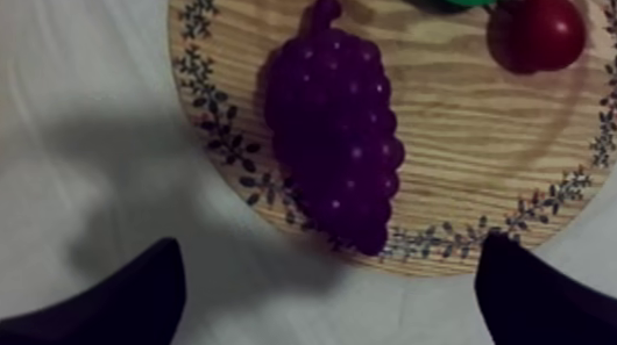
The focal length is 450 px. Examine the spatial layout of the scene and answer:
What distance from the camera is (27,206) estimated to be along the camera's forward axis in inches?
10.37

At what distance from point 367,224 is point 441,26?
0.13 metres

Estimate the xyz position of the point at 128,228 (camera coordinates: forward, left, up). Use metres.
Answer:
(0.268, 0.114, -0.036)

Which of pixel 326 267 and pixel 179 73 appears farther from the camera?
pixel 326 267

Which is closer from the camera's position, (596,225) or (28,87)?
(28,87)

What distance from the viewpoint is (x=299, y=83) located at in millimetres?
217

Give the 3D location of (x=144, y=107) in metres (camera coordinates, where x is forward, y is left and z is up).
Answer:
(0.261, 0.100, 0.039)

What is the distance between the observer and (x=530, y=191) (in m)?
0.27

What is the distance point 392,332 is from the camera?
28.2 cm

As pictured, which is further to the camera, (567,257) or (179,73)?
(567,257)

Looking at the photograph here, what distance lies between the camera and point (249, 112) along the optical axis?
0.840 feet

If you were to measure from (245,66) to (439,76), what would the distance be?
118mm

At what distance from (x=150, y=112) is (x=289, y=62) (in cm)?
9.7

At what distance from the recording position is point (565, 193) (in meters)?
0.27

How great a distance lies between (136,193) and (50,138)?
0.234ft

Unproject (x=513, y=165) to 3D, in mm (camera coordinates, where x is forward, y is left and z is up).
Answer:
(270, -132, 4)

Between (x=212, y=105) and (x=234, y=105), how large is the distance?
1.3 cm

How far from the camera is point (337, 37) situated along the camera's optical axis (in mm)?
216

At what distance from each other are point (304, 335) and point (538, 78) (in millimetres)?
229

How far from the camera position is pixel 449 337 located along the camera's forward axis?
284 millimetres

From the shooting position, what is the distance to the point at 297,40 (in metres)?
0.22
